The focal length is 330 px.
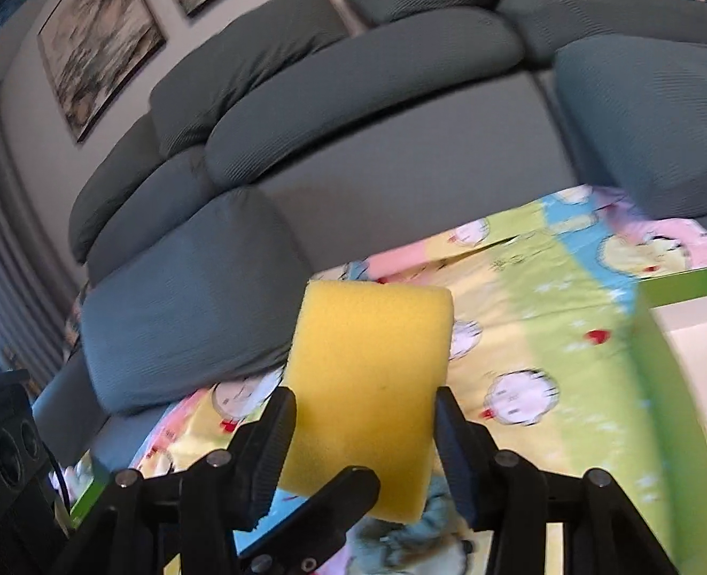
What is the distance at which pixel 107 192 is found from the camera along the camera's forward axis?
29.77 inches

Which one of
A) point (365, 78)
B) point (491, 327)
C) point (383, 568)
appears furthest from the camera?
point (365, 78)

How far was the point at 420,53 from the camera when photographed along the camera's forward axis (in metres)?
0.501

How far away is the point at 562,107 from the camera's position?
1.604ft

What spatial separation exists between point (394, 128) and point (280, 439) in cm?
63.4

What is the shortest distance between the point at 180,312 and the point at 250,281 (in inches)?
6.35

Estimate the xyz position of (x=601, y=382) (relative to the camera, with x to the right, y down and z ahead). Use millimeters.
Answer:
(231, 84, 232)

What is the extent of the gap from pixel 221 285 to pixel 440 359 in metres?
0.511

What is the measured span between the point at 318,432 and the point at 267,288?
1.527 feet

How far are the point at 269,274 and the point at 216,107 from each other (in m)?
0.451

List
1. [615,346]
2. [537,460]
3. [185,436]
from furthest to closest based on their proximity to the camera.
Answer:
[185,436]
[615,346]
[537,460]

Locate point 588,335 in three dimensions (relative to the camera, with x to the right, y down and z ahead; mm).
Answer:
(254, 47, 286)

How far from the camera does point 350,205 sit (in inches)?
26.21

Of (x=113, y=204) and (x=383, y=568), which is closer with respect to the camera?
(x=383, y=568)

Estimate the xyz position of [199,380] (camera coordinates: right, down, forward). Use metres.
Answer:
(-0.299, 0.172, 0.563)

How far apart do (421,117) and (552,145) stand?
271 mm

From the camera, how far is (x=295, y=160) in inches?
26.27

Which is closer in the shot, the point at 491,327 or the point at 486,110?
the point at 491,327

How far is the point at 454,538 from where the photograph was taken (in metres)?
0.188

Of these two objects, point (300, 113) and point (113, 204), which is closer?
point (300, 113)

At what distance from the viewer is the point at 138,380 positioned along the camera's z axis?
591mm

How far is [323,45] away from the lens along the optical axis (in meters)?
0.582

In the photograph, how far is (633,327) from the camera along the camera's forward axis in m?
0.230
